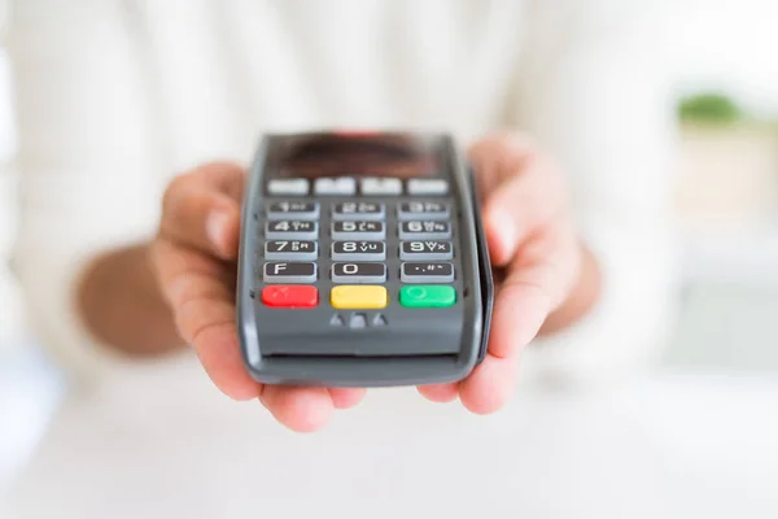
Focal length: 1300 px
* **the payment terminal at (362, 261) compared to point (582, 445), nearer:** the payment terminal at (362, 261)
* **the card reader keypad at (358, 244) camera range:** 46.0 cm
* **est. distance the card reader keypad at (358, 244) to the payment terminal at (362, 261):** 1.1 cm
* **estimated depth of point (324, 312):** 42.7 cm
